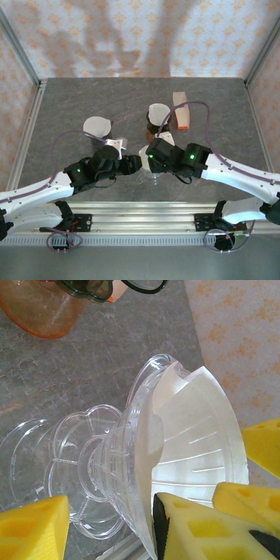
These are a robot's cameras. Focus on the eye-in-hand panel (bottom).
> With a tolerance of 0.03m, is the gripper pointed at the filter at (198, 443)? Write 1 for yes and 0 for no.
0
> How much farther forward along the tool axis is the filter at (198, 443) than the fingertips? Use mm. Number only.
68
